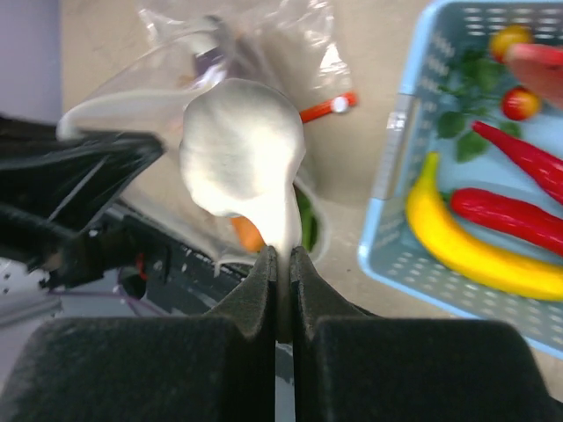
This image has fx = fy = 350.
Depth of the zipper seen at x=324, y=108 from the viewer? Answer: 36.6 centimetres
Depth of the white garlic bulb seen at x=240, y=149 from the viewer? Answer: 14.3 centimetres
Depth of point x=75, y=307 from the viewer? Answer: 76.6 centimetres
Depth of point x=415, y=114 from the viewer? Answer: 26.4 centimetres
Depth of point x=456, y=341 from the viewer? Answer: 3.2 centimetres
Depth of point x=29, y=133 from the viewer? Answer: 18.6 centimetres
